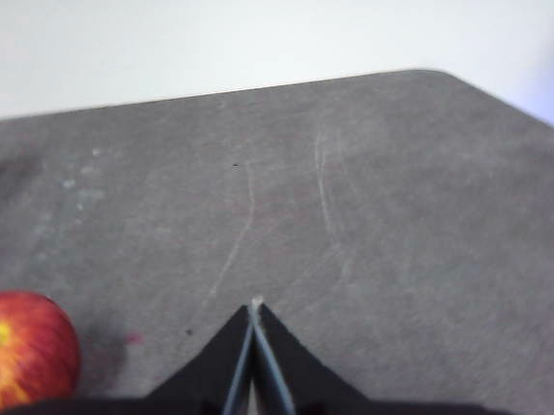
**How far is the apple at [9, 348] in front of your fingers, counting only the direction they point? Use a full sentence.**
The axial distance from the jaws to the apple at [9, 348] is 63 mm.

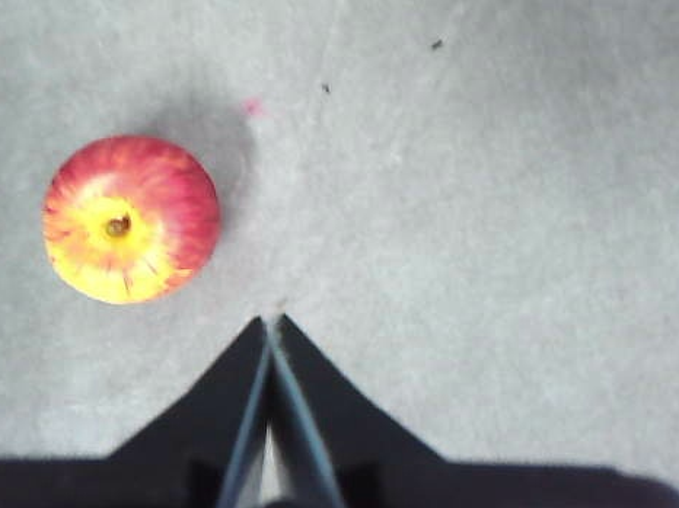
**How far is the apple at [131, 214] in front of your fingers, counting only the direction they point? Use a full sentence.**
The axial distance from the jaws to the apple at [131, 214] is 136 mm.

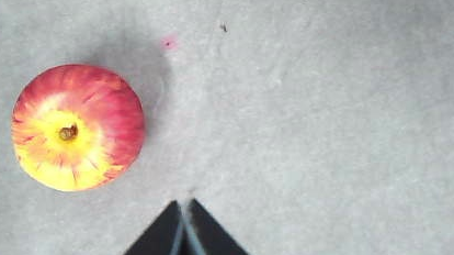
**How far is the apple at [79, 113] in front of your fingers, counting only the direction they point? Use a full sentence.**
The axial distance from the jaws to the apple at [79, 113] is 136 mm.

